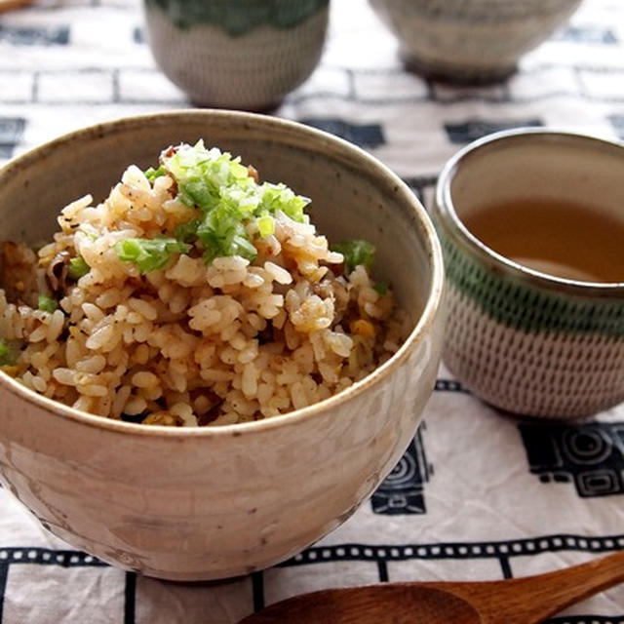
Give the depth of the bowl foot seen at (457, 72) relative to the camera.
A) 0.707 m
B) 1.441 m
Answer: A
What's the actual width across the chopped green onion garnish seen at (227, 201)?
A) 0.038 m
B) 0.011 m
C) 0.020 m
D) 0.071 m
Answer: A
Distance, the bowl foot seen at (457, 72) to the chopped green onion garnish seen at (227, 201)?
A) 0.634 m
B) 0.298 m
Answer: B
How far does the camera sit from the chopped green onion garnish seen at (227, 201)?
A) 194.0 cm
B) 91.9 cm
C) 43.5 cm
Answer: C
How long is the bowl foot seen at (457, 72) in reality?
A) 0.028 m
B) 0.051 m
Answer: B
